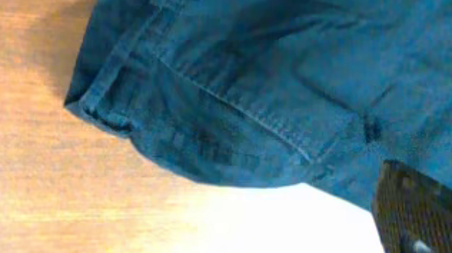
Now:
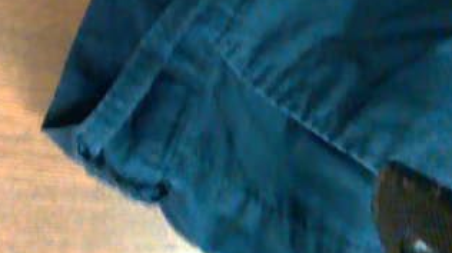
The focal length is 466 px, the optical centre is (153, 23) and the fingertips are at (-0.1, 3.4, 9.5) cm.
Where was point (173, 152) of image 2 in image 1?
[132, 107]
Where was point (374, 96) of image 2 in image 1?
[243, 72]
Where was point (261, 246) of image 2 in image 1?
[183, 155]
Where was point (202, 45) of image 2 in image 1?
[145, 51]
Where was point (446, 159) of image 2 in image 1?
[284, 103]
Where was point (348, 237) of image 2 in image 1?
[232, 148]
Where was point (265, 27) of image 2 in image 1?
[181, 39]
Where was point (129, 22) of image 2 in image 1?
[106, 42]
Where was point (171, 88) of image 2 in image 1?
[129, 75]
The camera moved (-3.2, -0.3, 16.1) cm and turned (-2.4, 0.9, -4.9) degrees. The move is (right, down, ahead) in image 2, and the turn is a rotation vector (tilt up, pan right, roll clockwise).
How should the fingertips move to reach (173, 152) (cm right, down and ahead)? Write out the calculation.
In image 1: (132, 107)
Lens distortion: small
With the camera's turn undone = (132, 107) rotated by (2.4, -0.9, 4.9) degrees = (119, 85)
Disparity in y = 85 - 152 = -67 px
Pixels from centre = 85 - 23 = 62 px
Depth = (focal length · move down - pixels from centre · move ahead) / disparity = (466 · (-0.3) - 62 · 16.1) / (-67) = (-139.8 - 998.2) / (-67) = -1138 / (-67) = 17.0 cm
Right of the camera = (x - centre x) · depth / focal length = (173 - 153) · 17.0 / 466 = 0.7 cm
Down from the camera = (y - centre y) · depth / focal length = (152 - 23) · 17.0 / 466 = 4.7 cm
From the fingertips = (right, down, depth) - fingertips = (0.7, 4.7, 17.0) - (-0.1, 3.4, 9.5) = (0.8, 1.3, 7.5) cm
Between the fingers? no
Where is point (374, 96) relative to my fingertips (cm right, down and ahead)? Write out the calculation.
In image 1: (243, 72)
Lens distortion: small
With the camera's turn undone = (243, 72) rotated by (2.4, -0.9, 4.9) degrees = (231, 59)
Disparity in x = 231 - 374 = -143 px
Pixels from centre = 231 - 153 = 78 px
Depth = (focal length · move right - pixels from centre · move ahead) / disparity = (466 · (-3.2) - 78 · 16.1) / (-143) = (-1491.2 - 1255.8) / (-143) = -2747 / (-143) = 19.2 cm
Right of the camera = (x - centre x) · depth / focal length = (374 - 153) · 19.2 / 466 = 9.1 cm
Down from the camera = (y - centre y) · depth / focal length = (96 - 23) · 19.2 / 466 = 3.0 cm
From the fingertips = (right, down, depth) - fingertips = (9.1, 3.0, 19.2) - (-0.1, 3.4, 9.5) = (9.2, -0.4, 9.7) cm
Between the fingers? no
